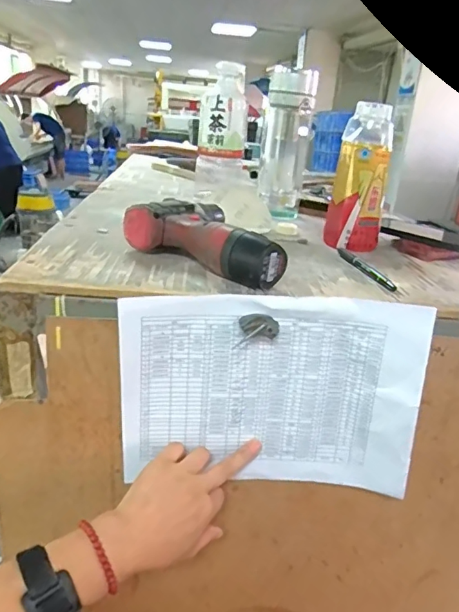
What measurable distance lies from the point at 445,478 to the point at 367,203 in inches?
13.59

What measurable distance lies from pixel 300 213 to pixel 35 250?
50.9 centimetres

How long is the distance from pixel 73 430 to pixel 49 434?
0.024 m

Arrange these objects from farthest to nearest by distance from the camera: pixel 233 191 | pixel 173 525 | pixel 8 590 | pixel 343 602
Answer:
pixel 233 191, pixel 343 602, pixel 173 525, pixel 8 590

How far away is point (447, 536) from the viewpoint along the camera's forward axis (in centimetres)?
58.2

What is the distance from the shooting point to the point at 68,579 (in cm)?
37.6

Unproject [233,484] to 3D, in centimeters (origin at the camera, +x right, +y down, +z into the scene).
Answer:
(0.4, 19.4, 52.8)

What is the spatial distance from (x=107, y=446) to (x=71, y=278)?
0.174 meters

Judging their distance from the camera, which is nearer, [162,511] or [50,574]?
[50,574]

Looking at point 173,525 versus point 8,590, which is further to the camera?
point 173,525

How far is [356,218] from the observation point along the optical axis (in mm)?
639

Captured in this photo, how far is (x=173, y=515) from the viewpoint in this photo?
17.05 inches

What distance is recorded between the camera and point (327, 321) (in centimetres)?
47.1

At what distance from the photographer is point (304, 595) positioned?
60.1cm

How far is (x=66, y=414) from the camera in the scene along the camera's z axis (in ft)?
1.570

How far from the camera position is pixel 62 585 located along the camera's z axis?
1.215 feet

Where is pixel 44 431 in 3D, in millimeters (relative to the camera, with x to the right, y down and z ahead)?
(-183, 124, 481)

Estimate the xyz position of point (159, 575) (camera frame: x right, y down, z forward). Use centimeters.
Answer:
(-8.2, 31.5, 56.8)

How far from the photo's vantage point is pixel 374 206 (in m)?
0.637

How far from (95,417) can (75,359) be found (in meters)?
0.067

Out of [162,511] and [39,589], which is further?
[162,511]

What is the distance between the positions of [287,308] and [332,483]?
0.695 ft

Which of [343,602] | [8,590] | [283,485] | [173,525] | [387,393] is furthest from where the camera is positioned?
[343,602]
